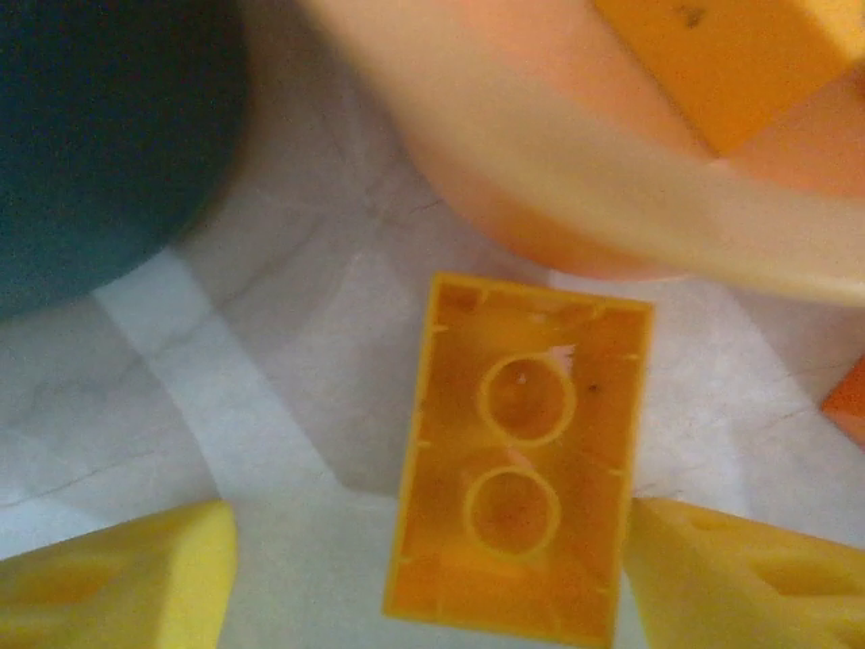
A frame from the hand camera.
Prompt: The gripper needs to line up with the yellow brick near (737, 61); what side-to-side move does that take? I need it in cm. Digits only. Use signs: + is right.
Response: 4.6

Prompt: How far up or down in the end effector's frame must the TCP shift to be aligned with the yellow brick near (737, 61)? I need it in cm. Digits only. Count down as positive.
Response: -7.3

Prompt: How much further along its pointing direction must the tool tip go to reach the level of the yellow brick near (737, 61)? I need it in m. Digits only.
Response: 0.019

